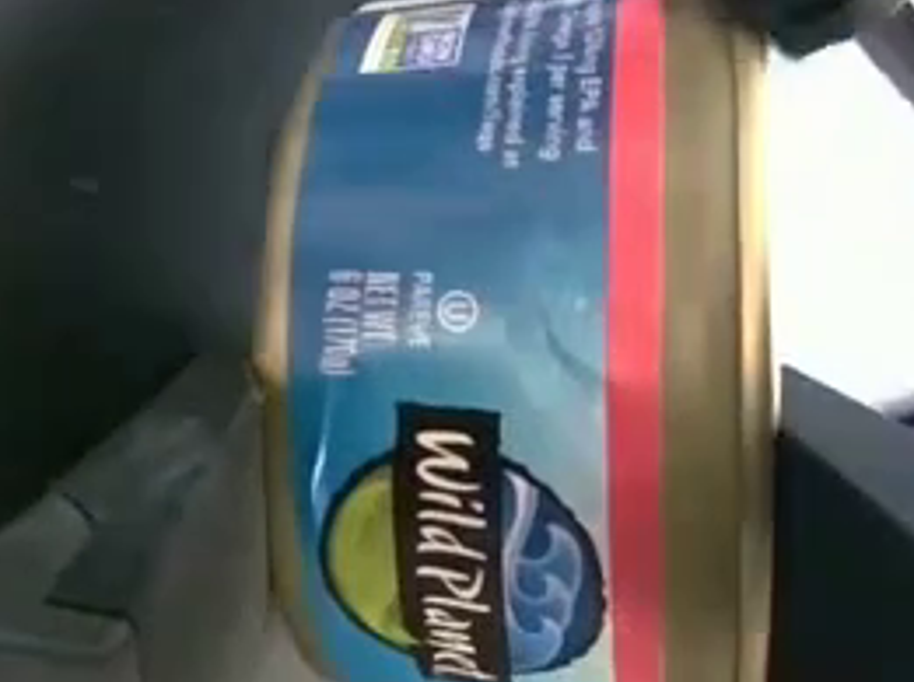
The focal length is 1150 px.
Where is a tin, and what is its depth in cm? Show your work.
Position in the image: (527, 358)
Edges: (253, 355), (775, 370)
Apparent size = √((775 - 253)² + (370 - 355)²) = 522 px
True size ≈ 4.2 cm
Depth = focal length × true size / apparent size = 1150 × 4.2 / 522 = 9.3 cm
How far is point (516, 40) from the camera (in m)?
0.10
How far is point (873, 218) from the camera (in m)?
0.39
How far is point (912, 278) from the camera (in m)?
0.40
